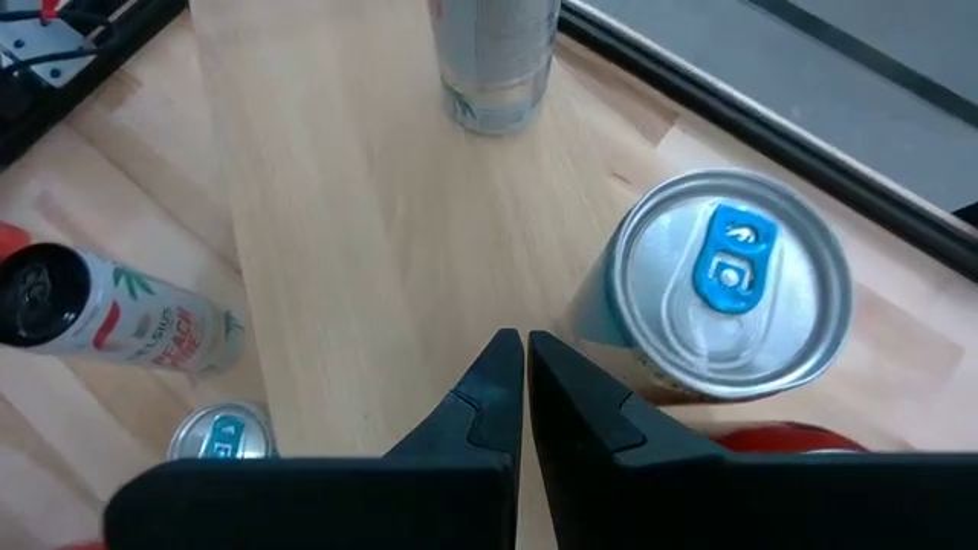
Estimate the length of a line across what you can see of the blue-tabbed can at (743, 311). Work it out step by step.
Physical span ≈ 5.1 cm
Edges: (619, 224), (824, 368)
Span in pixels = √((824 − 619)² + (368 − 224)²) = 251 px
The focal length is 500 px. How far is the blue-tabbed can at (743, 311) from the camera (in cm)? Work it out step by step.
Distance from the camera = focal length × physical span ÷ span in pixels = 500 × 5.1 ÷ 251 = 10.2 cm
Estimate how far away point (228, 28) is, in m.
0.299
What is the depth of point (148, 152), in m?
0.444
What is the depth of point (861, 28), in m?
1.437
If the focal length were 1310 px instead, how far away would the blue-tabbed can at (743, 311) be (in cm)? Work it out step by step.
Distance from the camera = focal length × physical span ÷ span in pixels = 1310 × 5.1 ÷ 251 = 26.6 cm
